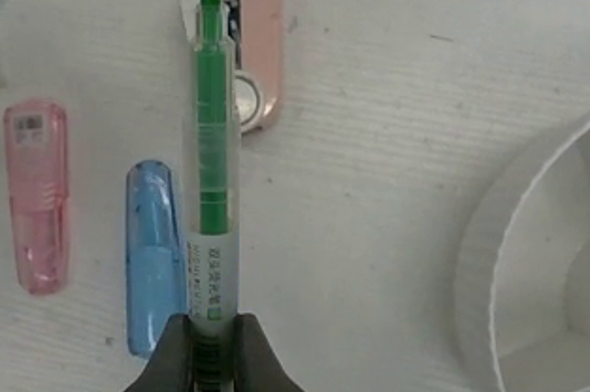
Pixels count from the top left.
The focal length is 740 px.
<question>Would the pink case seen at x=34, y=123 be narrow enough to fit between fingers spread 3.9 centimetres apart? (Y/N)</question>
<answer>Y</answer>
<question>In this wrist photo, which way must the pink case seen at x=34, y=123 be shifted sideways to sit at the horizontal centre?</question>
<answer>right</answer>
